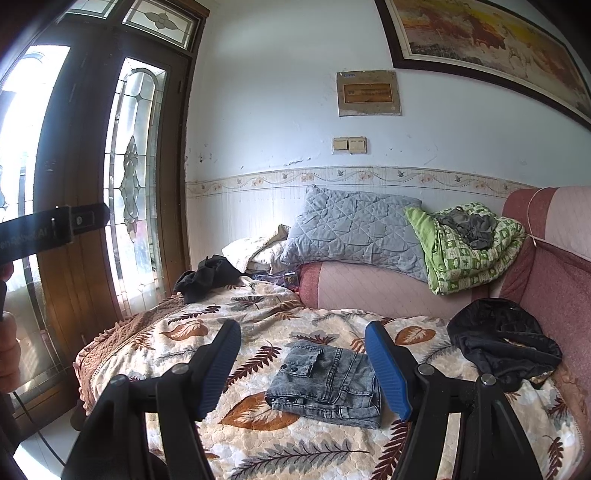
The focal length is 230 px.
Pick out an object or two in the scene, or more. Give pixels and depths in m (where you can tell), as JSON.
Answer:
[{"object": "black garment", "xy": [499, 346]}, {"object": "grey quilted pillow", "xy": [353, 230], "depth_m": 0.891}, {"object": "leaf-print quilt", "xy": [192, 331], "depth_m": 0.625}, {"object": "wooden door", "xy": [83, 178]}, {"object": "dark crumpled garment", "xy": [207, 277], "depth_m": 0.974}, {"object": "green patterned blanket", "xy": [469, 256], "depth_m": 0.619}]

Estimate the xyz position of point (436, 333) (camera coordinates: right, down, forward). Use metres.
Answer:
(0.469, 0.298, 0.613)

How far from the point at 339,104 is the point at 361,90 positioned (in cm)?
15.0

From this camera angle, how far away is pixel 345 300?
0.864 meters

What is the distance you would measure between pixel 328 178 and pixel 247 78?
0.889 meters

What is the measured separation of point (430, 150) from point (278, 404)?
46.90 inches

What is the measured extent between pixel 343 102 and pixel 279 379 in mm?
1253

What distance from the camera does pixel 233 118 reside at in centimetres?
130.0

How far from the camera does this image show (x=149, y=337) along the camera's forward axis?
0.578 m

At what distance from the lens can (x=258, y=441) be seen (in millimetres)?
285

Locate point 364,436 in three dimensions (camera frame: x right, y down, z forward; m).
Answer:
(0.121, 0.345, 0.284)

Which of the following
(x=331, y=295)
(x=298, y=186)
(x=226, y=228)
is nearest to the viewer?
(x=331, y=295)

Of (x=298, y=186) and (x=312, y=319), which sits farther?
(x=298, y=186)

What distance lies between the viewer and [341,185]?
113.3 centimetres

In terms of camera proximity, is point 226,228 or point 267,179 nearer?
point 267,179

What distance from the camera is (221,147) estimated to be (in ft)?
4.483

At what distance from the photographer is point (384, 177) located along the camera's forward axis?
1.049m

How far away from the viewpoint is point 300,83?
1.121 m
